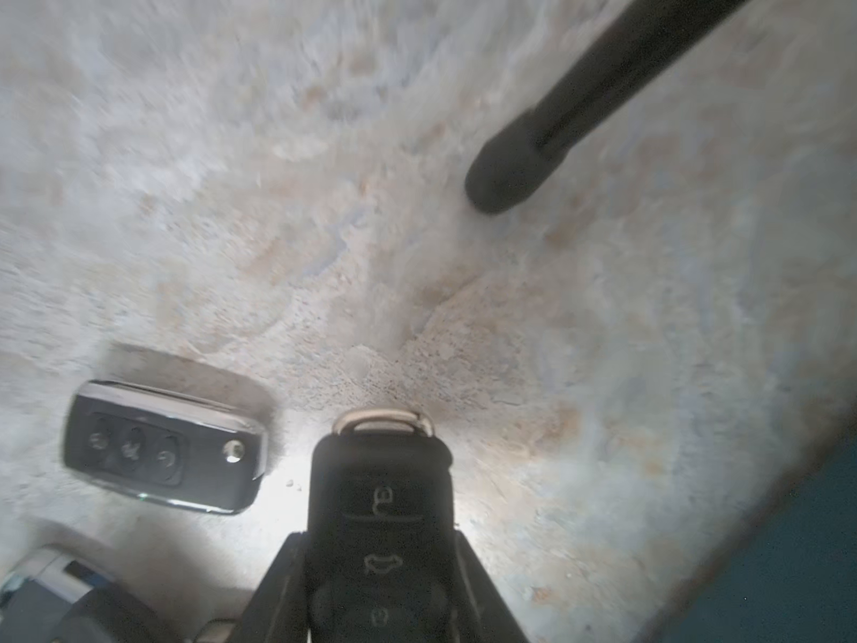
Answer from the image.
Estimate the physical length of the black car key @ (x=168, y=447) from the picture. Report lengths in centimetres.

7.0 centimetres.

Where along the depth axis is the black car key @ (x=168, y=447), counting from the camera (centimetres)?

12.4 centimetres.

